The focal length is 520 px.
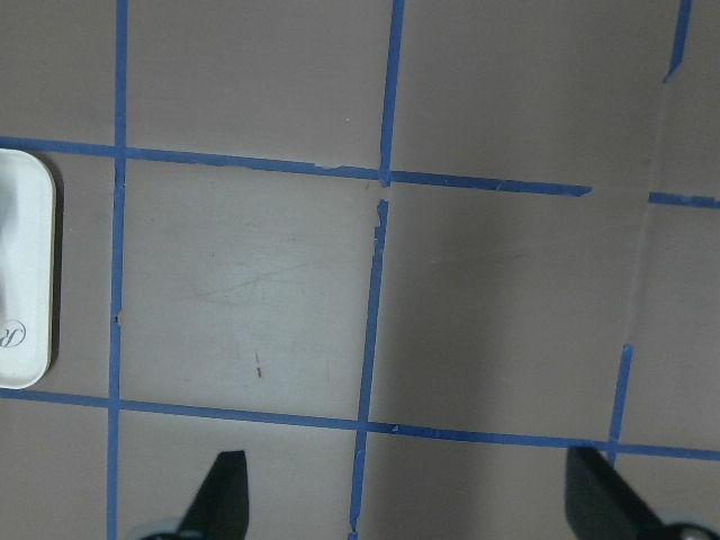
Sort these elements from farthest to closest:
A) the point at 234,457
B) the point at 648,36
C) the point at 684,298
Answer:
the point at 684,298 > the point at 648,36 > the point at 234,457

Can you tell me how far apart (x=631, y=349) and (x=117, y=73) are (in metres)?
0.532

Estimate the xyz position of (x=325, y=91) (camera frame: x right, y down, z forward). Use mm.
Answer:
(-33, -160, 462)

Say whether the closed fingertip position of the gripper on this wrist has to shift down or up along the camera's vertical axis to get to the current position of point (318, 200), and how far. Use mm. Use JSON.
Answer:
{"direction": "up", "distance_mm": 122}

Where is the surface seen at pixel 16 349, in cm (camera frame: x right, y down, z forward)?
(-33.1, 7.4, 49.6)

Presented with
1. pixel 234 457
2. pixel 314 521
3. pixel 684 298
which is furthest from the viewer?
pixel 314 521

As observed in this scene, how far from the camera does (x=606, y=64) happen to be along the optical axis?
1.485 feet

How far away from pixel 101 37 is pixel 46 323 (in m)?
0.267

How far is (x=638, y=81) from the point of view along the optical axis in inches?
17.87

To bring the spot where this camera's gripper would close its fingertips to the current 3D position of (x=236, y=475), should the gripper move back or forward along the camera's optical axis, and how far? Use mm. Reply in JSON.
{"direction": "back", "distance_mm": 27}

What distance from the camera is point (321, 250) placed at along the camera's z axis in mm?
481

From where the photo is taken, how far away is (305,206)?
476mm

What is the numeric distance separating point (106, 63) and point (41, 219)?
15.4cm

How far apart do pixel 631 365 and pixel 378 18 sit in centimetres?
39.1

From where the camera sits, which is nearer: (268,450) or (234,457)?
(234,457)

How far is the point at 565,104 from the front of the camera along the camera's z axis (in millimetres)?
458

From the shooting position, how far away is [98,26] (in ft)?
1.504

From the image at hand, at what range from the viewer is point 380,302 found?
487mm

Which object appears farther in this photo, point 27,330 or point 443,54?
point 27,330

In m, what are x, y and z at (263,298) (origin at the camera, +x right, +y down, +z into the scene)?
(-0.093, 0.025, 0.489)

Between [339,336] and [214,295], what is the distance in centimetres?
12.4

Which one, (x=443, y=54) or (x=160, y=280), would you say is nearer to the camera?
(x=443, y=54)

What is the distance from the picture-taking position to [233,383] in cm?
50.1

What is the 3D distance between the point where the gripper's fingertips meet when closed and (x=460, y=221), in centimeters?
34.0

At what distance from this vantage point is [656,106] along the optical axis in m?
0.456

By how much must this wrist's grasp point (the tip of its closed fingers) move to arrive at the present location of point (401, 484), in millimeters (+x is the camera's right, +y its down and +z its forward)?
(25, 151, 351)

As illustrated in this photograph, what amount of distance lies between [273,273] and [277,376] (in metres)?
0.099
